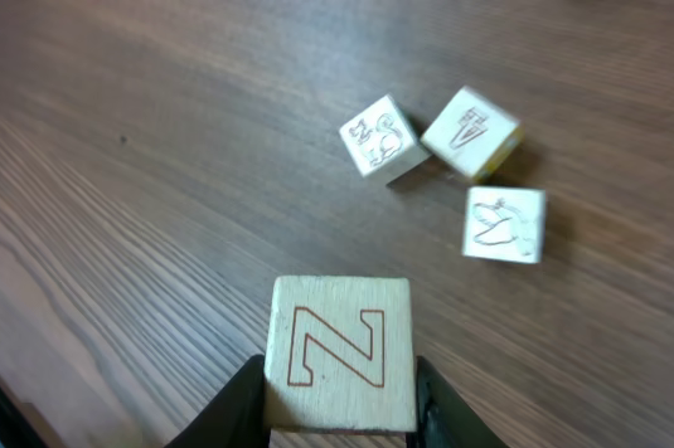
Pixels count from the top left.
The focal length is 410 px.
The cat cube @ (504, 220): how wide? Report lengths in millimetres.

31 mm

Depth estimate for the bird cube @ (474, 134), please. Report lengths in millimetres.

176 mm

